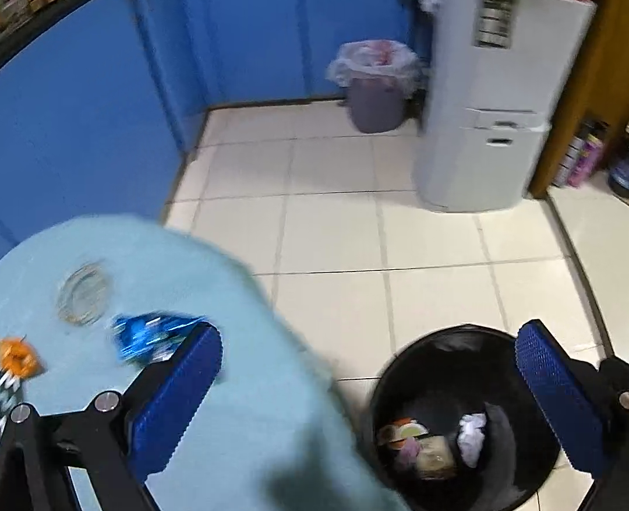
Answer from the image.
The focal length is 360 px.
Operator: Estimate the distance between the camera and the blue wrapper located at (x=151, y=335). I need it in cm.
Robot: Approximately 22.5 cm
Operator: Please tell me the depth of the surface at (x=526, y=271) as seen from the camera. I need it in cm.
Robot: Approximately 89.3 cm
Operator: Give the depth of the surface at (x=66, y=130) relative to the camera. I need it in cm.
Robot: Approximately 62.1 cm
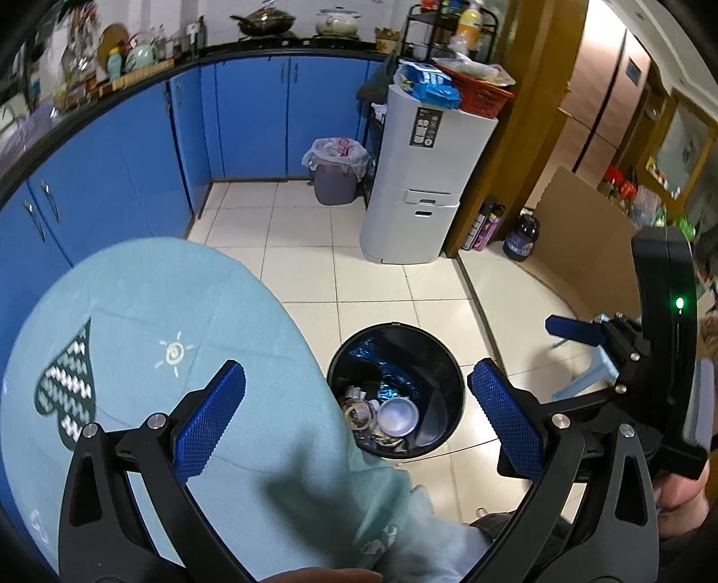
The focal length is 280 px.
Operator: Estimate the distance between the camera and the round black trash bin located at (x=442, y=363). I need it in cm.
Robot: Approximately 46.6 cm
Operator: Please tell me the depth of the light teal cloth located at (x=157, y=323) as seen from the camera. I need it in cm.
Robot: Approximately 24.7 cm
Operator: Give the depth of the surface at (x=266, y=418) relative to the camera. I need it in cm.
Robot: Approximately 21.1 cm
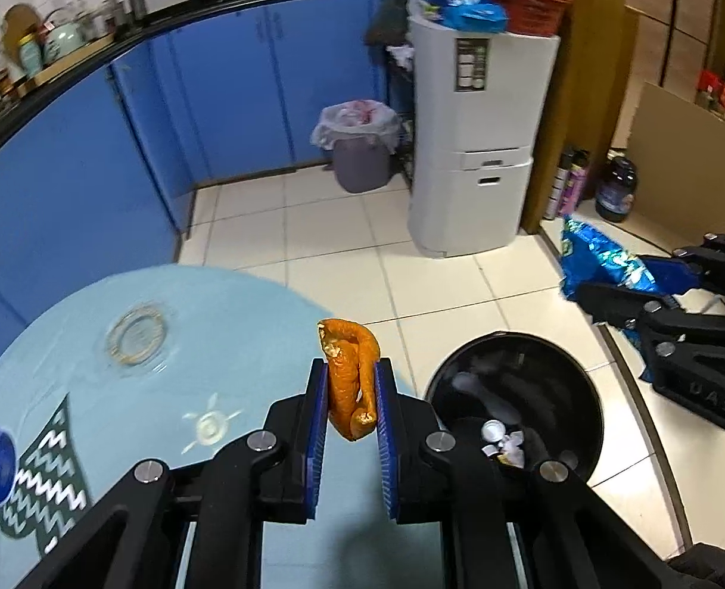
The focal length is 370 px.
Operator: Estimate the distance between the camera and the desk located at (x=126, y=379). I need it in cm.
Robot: Approximately 25.3 cm
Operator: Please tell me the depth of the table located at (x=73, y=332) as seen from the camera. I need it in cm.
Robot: Approximately 28.8 cm
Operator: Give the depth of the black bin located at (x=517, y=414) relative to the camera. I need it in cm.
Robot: Approximately 55.2 cm
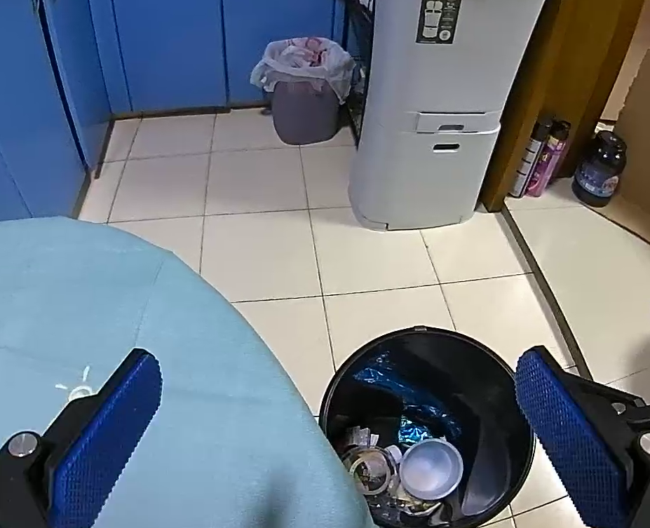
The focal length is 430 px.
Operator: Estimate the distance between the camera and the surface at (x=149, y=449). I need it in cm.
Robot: Approximately 22.8 cm
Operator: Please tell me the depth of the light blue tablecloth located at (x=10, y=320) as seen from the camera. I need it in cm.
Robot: Approximately 27.4 cm
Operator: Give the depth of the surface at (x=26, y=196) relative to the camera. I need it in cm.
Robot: Approximately 84.4 cm
